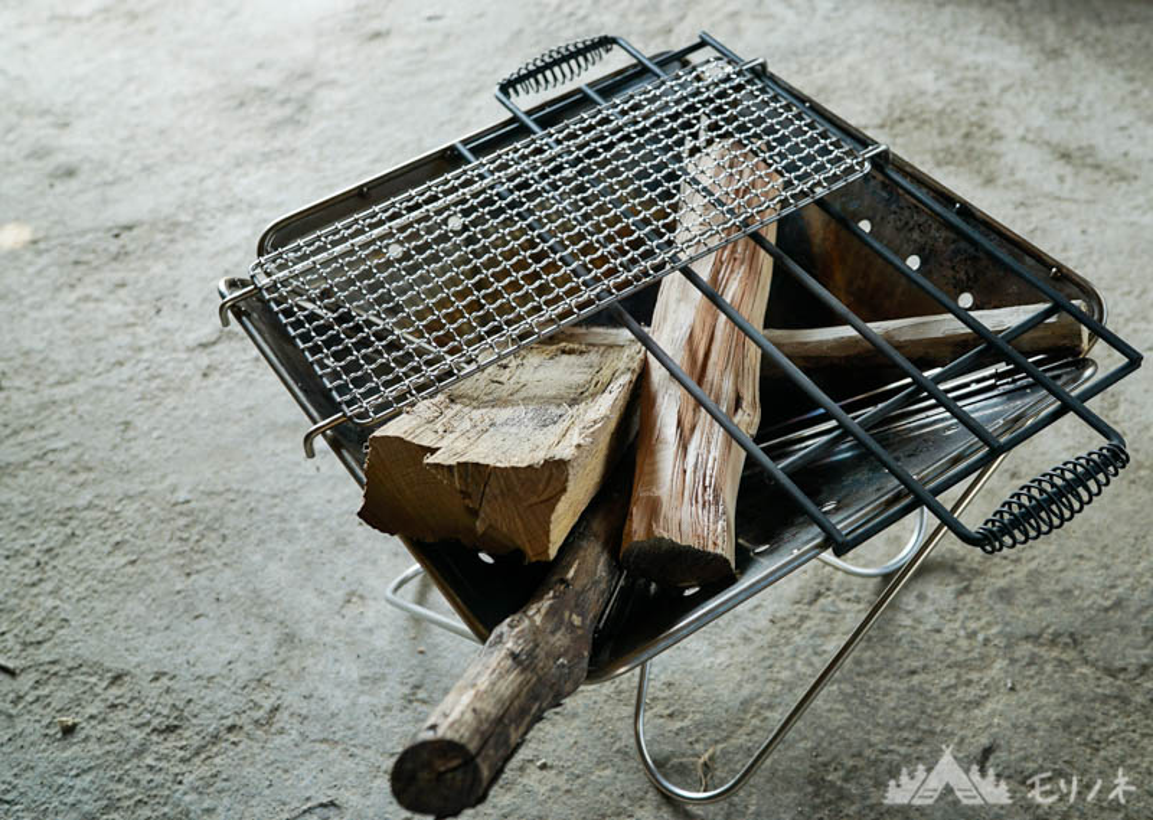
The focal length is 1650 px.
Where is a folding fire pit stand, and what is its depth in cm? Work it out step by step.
Pixel: (567, 265)
Endpoints: (264, 237), (1122, 438)
Apparent size = √((1122 − 264)² + (438 − 237)²) = 881 px
True size ≈ 56.3 cm
Depth = focal length × true size ÷ apparent size = 1650 × 56.3 ÷ 881 = 105.4 cm
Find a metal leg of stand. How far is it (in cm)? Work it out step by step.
Pixel: (812, 686)
Endpoints: (662, 793), (1002, 458)
Apparent size = √((1002 − 662)² + (793 − 458)²) = 477 px
True size ≈ 32.0 cm
Depth = focal length × true size ÷ apparent size = 1650 × 32.0 ÷ 477 = 110.7 cm
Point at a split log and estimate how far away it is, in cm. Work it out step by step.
Pixel: (678, 424)
Endpoints: (669, 584), (738, 147)
Apparent size = √((738 − 669)² + (584 − 147)²) = 442 px
True size ≈ 26.6 cm
Depth = focal length × true size ÷ apparent size = 1650 × 26.6 ÷ 442 = 99.3 cm
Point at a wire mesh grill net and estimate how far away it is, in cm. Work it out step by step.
Pixel: (542, 232)
Endpoints: (296, 340), (810, 120)
Apparent size = √((810 − 296)² + (340 − 120)²) = 559 px
True size ≈ 36.5 cm
Depth = focal length × true size ÷ apparent size = 1650 × 36.5 ÷ 559 = 107.7 cm
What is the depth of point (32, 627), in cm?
134.2
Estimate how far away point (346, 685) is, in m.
1.303
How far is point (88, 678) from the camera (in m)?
1.307
